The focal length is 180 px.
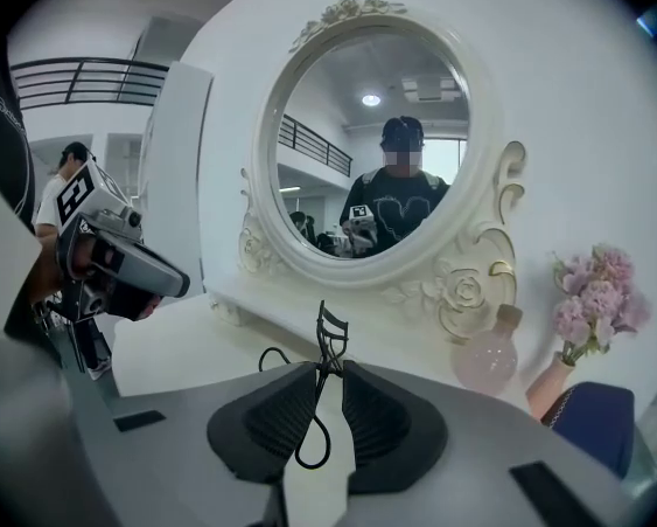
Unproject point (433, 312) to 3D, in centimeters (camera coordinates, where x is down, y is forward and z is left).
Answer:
(7.9, 26.0, -17.4)

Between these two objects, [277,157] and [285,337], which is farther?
[277,157]

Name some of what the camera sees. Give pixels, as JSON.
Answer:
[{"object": "black eyelash curler", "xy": [332, 323]}]

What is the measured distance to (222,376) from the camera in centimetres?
25.6

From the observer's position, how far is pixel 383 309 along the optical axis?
31.3cm

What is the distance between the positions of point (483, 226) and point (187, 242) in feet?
3.704

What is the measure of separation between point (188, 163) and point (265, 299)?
35.10 inches

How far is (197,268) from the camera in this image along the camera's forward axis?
2.807ft

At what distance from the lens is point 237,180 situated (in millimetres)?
544

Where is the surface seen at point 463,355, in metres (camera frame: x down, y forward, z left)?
(0.127, 0.194, -0.192)

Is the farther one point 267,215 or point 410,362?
point 267,215

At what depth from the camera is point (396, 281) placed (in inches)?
11.45

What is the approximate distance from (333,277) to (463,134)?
1.138ft

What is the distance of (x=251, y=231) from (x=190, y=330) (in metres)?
0.316

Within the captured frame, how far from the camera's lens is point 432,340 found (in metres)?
0.257

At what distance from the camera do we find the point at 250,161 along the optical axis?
43.4 cm

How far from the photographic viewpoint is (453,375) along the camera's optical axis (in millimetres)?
182

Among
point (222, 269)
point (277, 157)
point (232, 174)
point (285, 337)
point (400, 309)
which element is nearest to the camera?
point (400, 309)
